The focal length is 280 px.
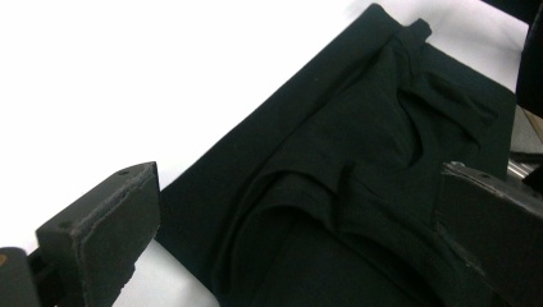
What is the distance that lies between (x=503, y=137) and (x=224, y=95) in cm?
28.4

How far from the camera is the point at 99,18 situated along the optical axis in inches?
9.93

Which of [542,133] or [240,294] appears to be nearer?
[240,294]

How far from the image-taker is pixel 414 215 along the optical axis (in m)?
0.181

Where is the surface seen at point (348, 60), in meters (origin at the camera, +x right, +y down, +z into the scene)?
(0.077, -0.093, 0.276)

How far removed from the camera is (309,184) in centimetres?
17.5

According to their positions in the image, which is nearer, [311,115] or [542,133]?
[311,115]

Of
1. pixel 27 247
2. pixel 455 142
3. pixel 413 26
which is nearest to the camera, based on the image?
pixel 27 247

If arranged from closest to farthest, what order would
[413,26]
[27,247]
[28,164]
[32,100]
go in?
[27,247]
[28,164]
[32,100]
[413,26]

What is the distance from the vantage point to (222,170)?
0.193 m

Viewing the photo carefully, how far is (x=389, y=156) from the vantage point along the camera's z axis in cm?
22.0

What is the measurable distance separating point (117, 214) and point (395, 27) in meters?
0.376

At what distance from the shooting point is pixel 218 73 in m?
0.247

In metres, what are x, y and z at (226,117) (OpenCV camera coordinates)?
(-0.037, -0.029, 0.223)

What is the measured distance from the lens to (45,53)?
21.9 cm

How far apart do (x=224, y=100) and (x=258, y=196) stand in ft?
0.324

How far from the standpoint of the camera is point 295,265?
17.1cm

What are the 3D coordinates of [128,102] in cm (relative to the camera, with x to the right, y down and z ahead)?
(-10.9, -3.9, 21.1)

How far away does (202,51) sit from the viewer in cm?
25.7

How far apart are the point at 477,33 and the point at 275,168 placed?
1.365ft

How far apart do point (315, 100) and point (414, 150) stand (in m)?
0.098

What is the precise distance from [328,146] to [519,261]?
0.447 ft

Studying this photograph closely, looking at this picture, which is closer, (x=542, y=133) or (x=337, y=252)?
(x=337, y=252)
